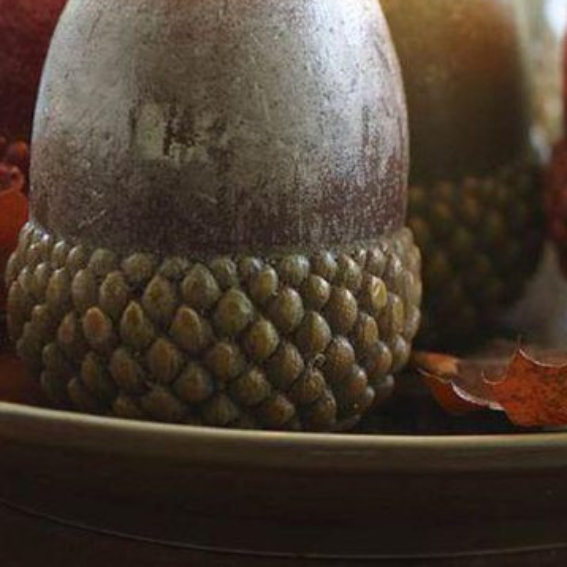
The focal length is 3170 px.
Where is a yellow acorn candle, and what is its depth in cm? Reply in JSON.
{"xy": [434, 56], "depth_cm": 62.2}
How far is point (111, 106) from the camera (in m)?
0.549
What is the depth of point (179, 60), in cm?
54.6
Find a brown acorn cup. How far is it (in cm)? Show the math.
Pixel: (216, 331)
Opposite edges: (10, 325), (412, 334)
Size in pixels = sqrt((412 - 10)^2 + (334 - 325)^2) = 402 px
Physical size ≈ 7.0 cm
Distance = focal length * physical size / size in pixels = 3170 * 7.0 / 402 = 55.2 cm
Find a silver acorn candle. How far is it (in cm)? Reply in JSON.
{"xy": [217, 181], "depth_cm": 54.7}
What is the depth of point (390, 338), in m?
0.568
